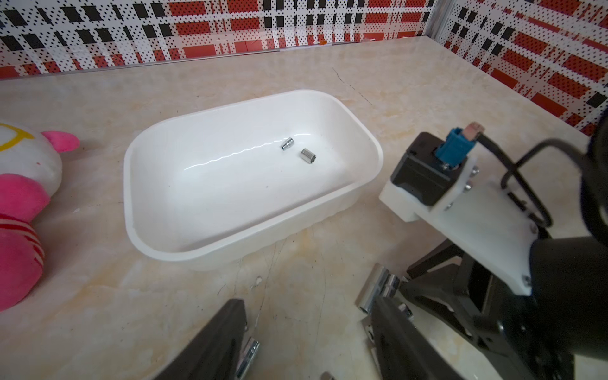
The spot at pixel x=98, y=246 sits 217 mm from the camera.
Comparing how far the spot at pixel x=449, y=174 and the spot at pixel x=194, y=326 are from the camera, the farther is the spot at pixel x=194, y=326.
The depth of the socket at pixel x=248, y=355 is 173 mm.
